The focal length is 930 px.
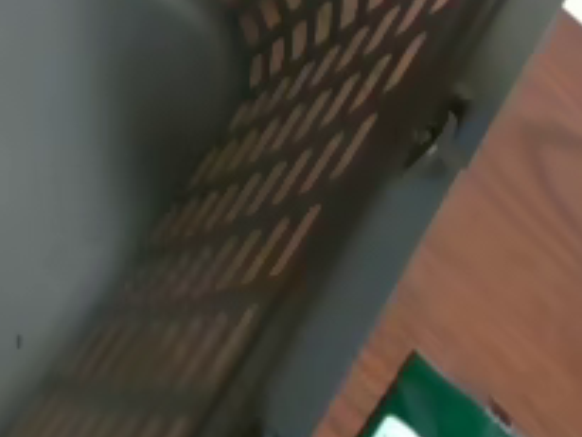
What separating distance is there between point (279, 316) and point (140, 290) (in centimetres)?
20.4

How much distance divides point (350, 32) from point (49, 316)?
0.198m

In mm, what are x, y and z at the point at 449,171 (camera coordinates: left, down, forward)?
(-38, -12, 228)

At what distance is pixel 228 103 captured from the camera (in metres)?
0.501

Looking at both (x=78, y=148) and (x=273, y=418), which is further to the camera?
(x=78, y=148)

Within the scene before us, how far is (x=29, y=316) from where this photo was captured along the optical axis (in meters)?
0.444

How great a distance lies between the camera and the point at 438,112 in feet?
0.768

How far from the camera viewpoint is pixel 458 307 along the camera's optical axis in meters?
0.561

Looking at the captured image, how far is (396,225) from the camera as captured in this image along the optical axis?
8.68 inches

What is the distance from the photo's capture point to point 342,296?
0.700 feet

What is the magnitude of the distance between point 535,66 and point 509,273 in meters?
0.143

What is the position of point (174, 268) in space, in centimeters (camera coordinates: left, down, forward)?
(4.9, 2.0, 38.5)

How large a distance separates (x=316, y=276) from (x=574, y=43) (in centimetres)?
47.6

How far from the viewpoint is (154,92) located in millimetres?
490

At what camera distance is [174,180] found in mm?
482

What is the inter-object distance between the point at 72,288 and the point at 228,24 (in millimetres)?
167

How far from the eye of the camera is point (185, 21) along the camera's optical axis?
0.503 metres

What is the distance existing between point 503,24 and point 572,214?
383mm

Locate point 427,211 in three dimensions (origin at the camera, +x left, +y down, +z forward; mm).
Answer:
(-32, -2, 223)
